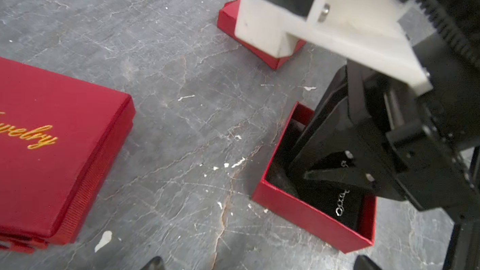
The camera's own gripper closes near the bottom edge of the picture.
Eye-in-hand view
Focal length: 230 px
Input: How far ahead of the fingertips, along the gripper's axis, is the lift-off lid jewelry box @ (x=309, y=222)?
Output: 5.7 cm
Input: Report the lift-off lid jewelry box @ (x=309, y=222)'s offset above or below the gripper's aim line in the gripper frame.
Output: down by 3.8 cm
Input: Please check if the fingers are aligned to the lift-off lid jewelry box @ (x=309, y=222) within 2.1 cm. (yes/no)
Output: no
